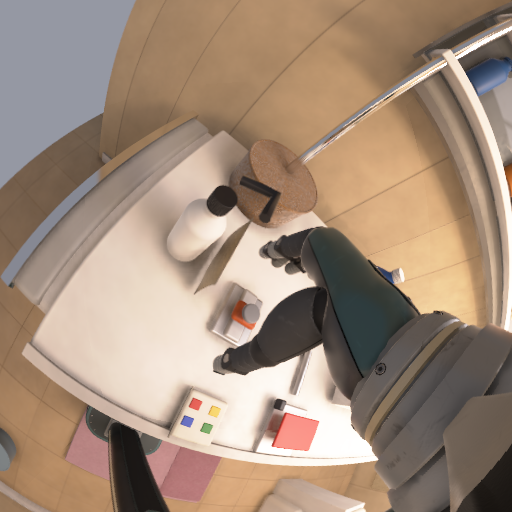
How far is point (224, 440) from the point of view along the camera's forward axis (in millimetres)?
389

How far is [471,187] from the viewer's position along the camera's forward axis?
0.437 m

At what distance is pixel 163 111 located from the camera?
0.832m

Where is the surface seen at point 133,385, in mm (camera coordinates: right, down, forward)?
(-240, 254, 336)

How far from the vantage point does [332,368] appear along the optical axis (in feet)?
0.252

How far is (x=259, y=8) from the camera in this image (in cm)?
39.3

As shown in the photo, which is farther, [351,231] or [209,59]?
[351,231]

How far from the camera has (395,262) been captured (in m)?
1.021

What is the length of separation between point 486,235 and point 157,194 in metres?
1.120

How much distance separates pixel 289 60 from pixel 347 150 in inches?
15.43

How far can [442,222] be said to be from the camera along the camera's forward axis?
2.396 feet

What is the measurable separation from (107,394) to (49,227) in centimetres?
36.3

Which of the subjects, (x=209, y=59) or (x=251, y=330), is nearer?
(x=251, y=330)

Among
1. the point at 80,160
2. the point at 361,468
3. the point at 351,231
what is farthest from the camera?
the point at 361,468

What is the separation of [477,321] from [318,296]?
196.0cm

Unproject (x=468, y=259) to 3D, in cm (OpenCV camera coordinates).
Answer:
(110.1, 1.8, 77.3)

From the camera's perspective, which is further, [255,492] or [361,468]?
[361,468]

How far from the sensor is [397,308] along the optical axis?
0.068 m

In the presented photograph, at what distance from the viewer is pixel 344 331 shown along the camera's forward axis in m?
0.073

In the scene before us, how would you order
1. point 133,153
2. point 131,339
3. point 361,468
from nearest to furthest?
point 131,339 → point 133,153 → point 361,468

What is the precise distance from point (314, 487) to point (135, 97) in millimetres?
2932

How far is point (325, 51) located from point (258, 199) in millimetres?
553

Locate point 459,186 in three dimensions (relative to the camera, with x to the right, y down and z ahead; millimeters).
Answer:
(803, -274, 581)
